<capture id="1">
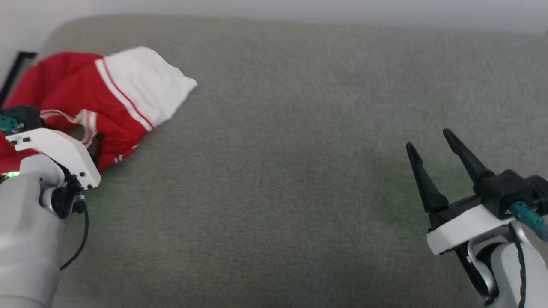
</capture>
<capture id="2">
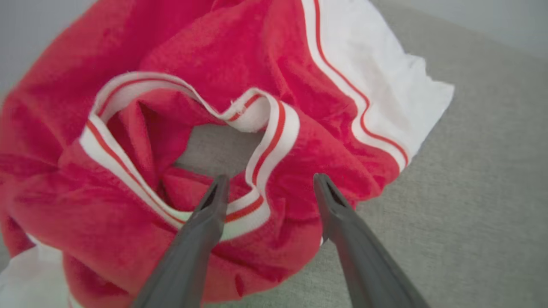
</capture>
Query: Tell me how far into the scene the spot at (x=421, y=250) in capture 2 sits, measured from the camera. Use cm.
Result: 15.4
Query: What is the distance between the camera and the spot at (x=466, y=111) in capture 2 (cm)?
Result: 21.3
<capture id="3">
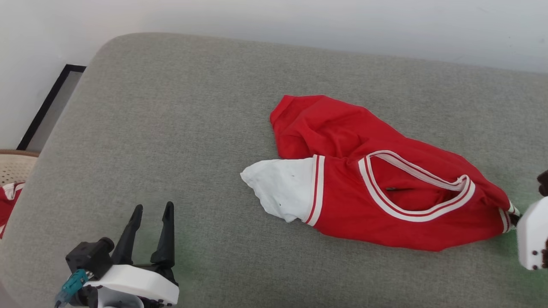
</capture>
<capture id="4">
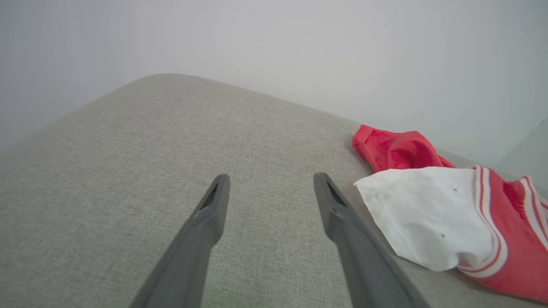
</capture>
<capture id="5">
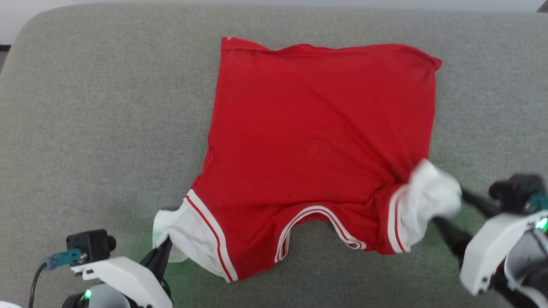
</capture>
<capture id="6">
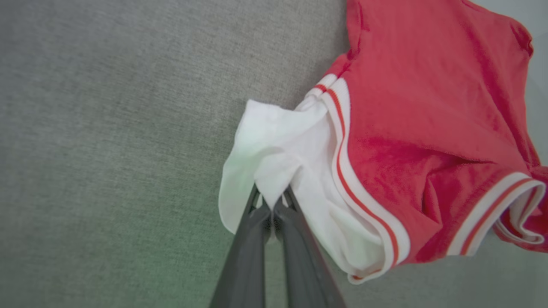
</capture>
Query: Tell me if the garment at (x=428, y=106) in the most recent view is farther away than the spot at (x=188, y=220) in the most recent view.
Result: Yes
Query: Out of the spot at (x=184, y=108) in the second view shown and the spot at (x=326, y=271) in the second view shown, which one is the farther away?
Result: spot at (x=184, y=108) in the second view shown
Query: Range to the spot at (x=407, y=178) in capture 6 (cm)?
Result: 14.2
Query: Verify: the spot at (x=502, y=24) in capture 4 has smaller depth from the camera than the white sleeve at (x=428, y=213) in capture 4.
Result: No
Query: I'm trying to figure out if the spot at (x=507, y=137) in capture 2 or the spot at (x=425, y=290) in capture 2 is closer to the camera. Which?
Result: spot at (x=425, y=290) in capture 2
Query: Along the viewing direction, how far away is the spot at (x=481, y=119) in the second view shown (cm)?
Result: 21.0
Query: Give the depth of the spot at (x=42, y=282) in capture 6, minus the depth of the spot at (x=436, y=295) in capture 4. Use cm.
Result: -8.5
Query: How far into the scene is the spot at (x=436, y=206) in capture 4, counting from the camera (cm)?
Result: 18.5
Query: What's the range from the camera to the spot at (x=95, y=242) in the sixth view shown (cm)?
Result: 10.3
